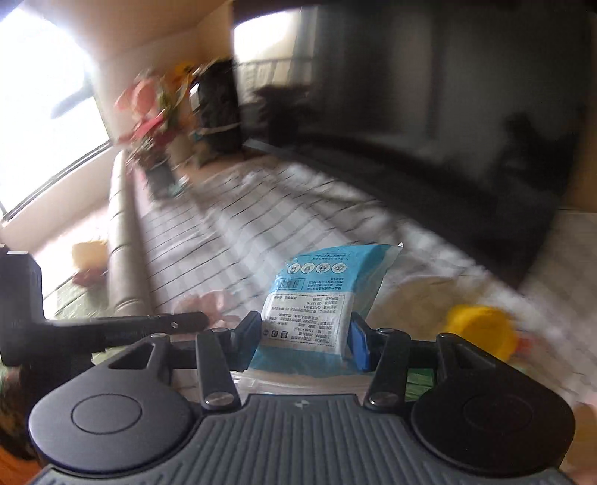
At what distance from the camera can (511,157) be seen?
0.212m

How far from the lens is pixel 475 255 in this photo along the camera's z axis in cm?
30.6

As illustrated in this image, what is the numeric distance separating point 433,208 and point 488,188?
0.309 ft

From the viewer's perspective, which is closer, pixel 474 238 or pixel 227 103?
pixel 474 238

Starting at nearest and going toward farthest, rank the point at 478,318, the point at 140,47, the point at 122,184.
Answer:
the point at 478,318 → the point at 122,184 → the point at 140,47

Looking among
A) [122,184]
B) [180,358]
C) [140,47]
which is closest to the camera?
[180,358]

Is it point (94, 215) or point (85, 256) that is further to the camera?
point (94, 215)

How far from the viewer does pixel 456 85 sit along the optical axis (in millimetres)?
225

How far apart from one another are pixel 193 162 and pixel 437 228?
84.8 cm

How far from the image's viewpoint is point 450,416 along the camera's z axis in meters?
0.046

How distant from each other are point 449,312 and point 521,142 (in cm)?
26.1

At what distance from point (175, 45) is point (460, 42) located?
63.96 inches

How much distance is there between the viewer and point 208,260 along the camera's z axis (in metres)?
0.534

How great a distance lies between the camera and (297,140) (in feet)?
1.749

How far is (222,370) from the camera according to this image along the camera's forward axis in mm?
68

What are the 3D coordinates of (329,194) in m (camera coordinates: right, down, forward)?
(0.052, -0.114, 0.540)

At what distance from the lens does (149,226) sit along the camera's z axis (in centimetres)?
67.4

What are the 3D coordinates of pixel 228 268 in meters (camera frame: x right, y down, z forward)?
(-0.140, 0.031, 0.508)

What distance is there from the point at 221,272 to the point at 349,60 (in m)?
0.422

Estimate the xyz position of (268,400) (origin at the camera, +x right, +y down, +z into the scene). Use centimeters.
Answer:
(-0.8, 3.4, 5.6)

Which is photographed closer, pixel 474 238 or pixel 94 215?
pixel 474 238

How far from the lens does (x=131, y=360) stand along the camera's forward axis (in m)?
0.070

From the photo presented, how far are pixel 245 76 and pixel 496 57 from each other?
573 mm
